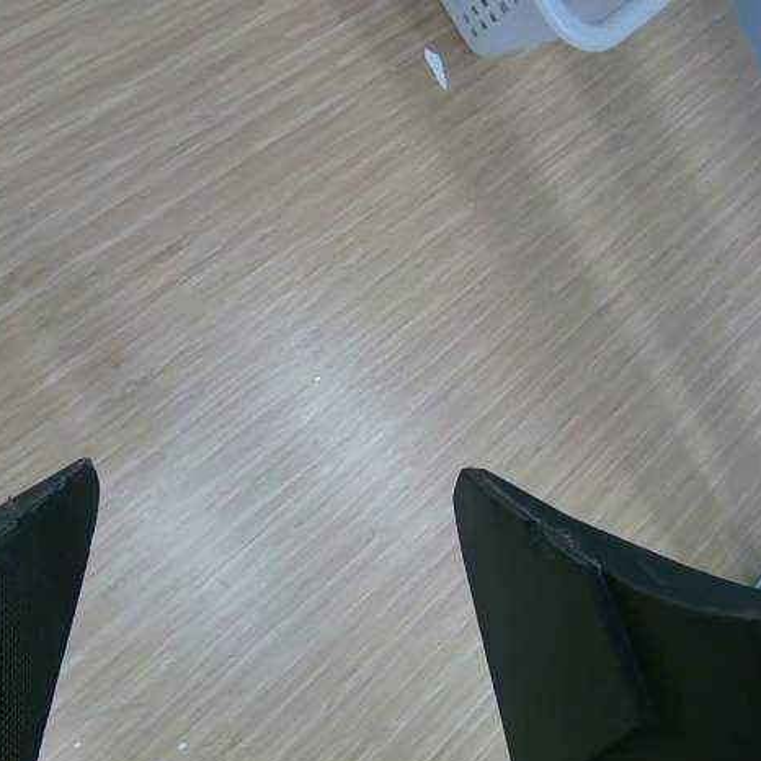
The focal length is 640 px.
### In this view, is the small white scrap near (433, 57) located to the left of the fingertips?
No

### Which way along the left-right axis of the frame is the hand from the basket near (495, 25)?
left

